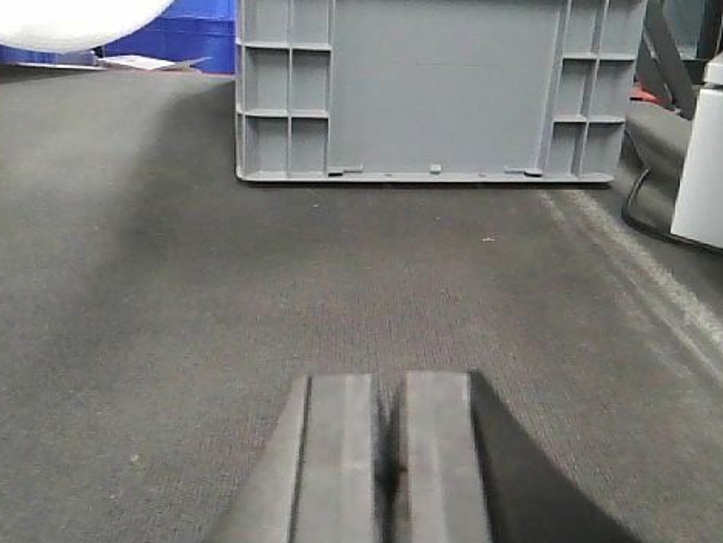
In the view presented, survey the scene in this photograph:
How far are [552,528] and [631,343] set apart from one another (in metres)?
0.46

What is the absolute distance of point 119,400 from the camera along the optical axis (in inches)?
16.48

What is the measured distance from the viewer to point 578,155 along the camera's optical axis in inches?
30.96

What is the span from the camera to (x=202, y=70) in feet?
5.27

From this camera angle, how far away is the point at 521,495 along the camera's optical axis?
0.08 metres

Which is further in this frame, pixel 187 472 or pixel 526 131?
pixel 526 131

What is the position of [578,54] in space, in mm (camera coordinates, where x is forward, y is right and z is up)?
(744, 216, 216)

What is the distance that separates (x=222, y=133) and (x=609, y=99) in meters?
0.46

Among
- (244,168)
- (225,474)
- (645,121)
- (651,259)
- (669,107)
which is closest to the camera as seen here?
(225,474)

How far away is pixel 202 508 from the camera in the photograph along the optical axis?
0.35 m

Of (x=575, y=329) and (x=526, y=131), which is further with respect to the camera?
(x=526, y=131)

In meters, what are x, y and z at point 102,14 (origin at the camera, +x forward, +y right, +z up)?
(1.211, -0.413, 0.410)

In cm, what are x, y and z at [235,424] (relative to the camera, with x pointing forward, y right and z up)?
(40.4, -6.5, -7.9)

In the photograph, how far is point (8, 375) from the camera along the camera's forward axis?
434 millimetres

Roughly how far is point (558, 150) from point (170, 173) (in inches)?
15.86

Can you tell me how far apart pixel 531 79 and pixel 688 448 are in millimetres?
452

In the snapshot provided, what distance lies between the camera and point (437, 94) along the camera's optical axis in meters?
0.75

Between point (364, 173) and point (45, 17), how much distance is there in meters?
0.67

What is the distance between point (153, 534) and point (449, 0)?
55.5 centimetres

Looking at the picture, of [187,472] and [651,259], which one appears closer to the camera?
[187,472]

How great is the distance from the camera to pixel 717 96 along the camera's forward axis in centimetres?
61.0

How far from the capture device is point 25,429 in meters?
0.39

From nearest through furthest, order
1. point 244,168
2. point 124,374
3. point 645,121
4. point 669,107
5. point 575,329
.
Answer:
point 124,374 < point 575,329 < point 244,168 < point 645,121 < point 669,107
